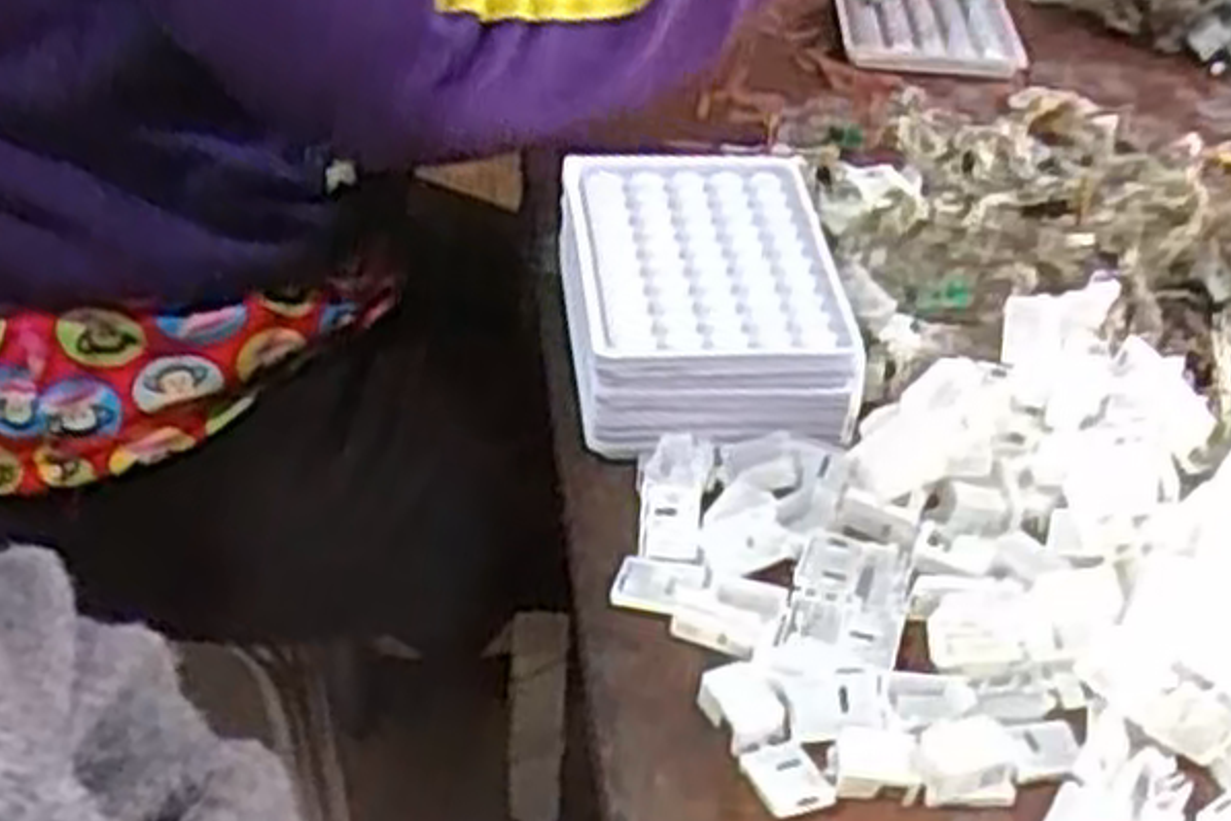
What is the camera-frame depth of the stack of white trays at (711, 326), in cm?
57.0
